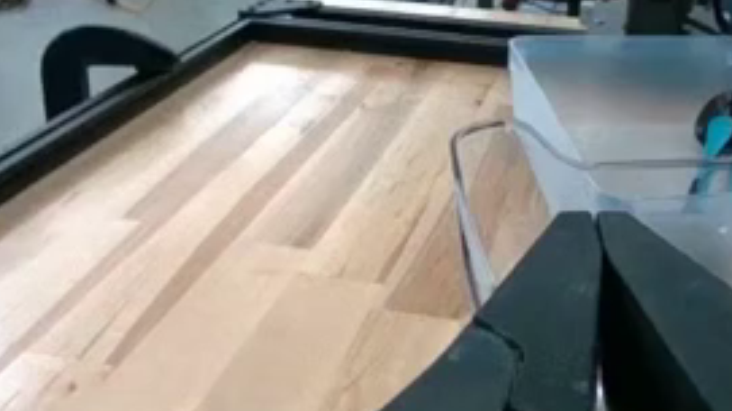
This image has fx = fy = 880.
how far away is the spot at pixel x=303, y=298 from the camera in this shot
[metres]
0.451 metres.
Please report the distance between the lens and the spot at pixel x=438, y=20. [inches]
32.7 inches.
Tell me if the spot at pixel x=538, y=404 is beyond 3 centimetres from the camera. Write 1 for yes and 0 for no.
1
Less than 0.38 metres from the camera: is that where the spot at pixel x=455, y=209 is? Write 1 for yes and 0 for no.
0
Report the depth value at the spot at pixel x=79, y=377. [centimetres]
40.4 centimetres.
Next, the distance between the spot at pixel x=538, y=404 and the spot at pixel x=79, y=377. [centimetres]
37.0 centimetres.
